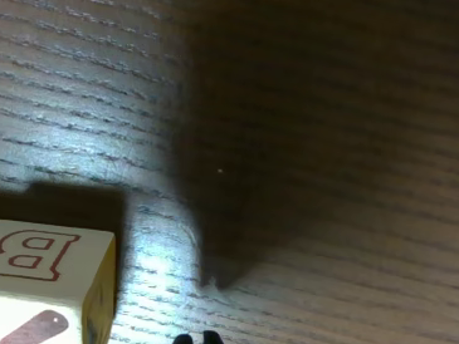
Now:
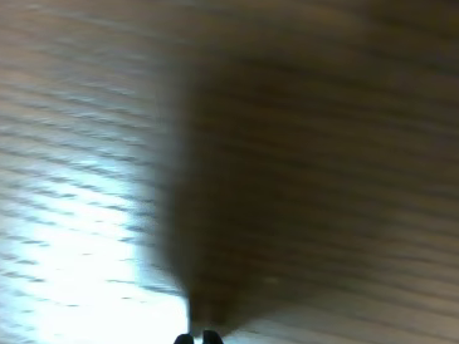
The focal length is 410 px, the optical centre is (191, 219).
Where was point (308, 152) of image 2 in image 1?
[261, 26]
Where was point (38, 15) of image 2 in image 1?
out of view
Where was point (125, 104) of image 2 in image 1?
out of view
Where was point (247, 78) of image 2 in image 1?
out of view
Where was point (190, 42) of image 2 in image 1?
out of view
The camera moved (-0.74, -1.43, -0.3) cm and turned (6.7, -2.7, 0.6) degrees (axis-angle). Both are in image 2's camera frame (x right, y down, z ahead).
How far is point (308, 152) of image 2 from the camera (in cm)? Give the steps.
Match in image 1: (261, 26)
Lens distortion: small
Corrected for the turn = (261, 26) rotated by (-6.7, 2.7, -0.6) degrees = (276, 80)
Parallax in y = 80 - 152 = -72 px
Pixels from centre = 80 - 219 = -139 px
Depth = (focal length * move down - pixels from centre * move ahead) / parallax = (410 * (-1.43) - (-139) * (-0.3)) / (-72) = (-586.3 - 41.7) / (-72) = -628 / (-72) = 8.7 cm
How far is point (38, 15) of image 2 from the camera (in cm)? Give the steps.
Match in image 1: out of view, so can't triangulate
Depth: about 8.1 cm
